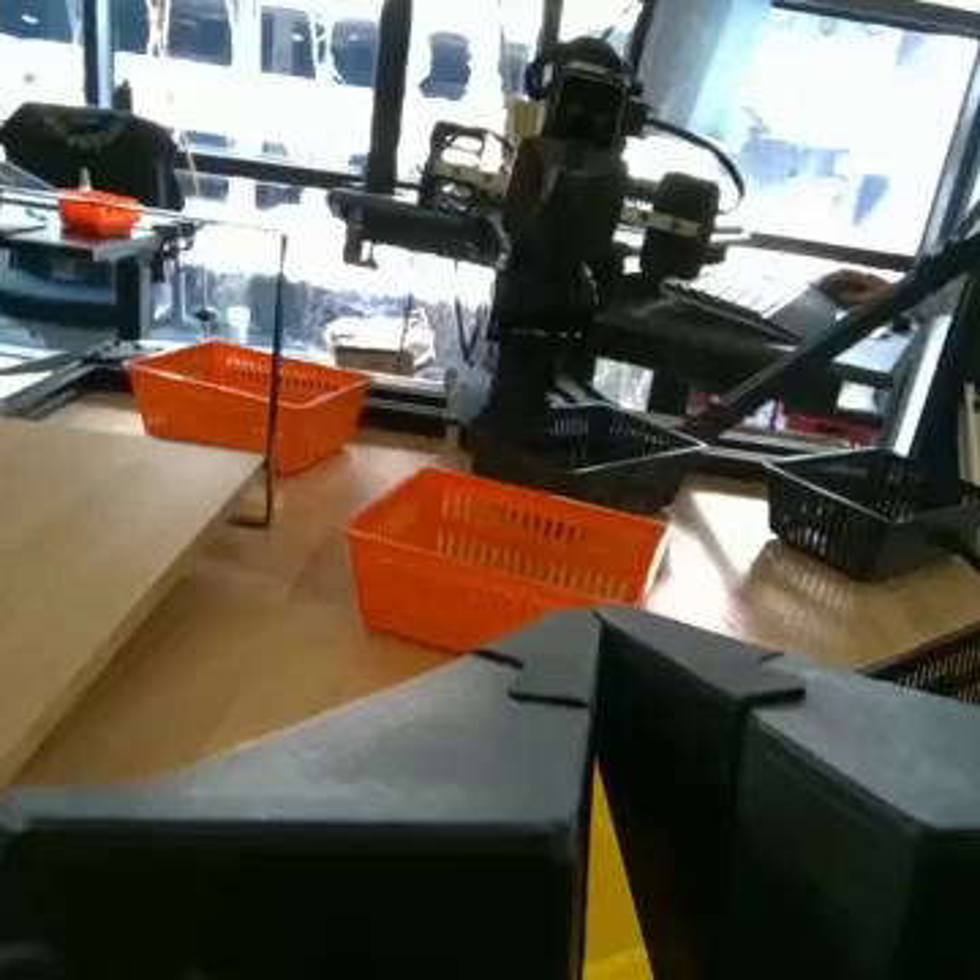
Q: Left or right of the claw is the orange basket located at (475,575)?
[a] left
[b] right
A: a
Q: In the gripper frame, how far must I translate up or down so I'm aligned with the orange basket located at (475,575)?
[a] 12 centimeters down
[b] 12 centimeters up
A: a
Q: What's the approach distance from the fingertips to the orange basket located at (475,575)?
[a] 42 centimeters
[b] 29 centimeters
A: b
